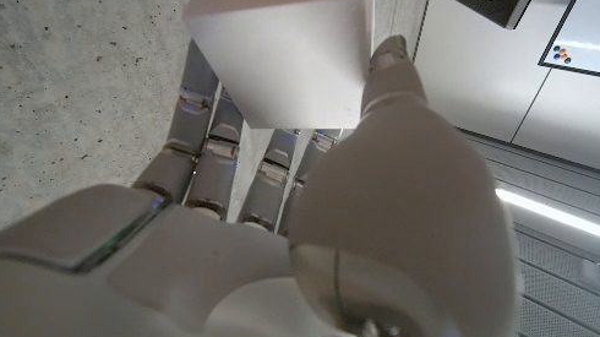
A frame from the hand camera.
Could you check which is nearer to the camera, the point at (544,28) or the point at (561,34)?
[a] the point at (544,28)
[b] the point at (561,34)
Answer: b
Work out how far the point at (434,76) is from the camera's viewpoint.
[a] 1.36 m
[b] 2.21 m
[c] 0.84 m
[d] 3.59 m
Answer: b
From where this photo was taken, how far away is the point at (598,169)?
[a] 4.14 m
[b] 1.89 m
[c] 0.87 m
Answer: b
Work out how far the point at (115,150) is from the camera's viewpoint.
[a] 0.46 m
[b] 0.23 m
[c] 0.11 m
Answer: a
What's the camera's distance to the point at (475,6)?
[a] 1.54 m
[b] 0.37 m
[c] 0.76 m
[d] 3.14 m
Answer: c
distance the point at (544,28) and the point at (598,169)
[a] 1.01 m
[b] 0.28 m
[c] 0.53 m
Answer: a
